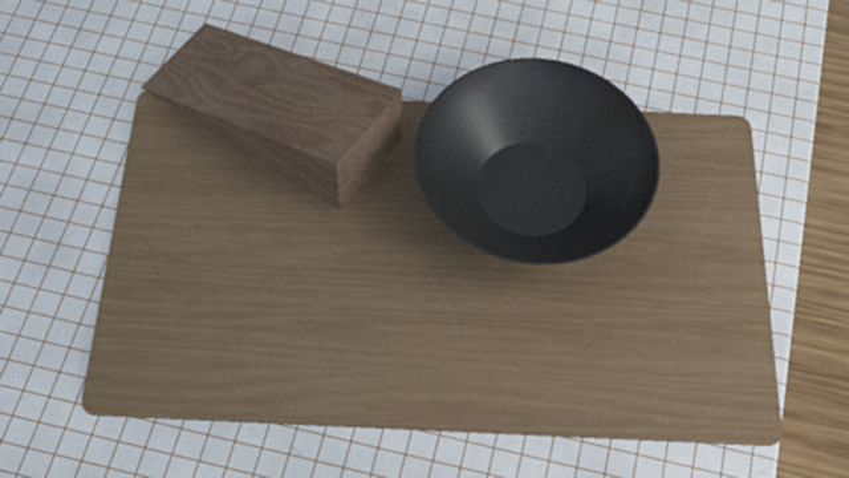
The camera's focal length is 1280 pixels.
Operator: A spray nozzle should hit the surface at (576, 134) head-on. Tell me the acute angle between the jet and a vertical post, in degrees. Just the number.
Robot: 40
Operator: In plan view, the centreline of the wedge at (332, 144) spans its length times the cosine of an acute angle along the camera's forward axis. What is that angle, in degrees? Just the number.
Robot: 57
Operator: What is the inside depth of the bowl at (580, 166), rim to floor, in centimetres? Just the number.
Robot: 4
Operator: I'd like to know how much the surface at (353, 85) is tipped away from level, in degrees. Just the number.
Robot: 18
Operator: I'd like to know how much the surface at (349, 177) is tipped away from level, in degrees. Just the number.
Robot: 90
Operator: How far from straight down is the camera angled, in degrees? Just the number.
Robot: 29
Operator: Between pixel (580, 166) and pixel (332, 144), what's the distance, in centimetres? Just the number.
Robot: 18
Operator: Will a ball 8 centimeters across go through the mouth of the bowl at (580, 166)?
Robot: Yes
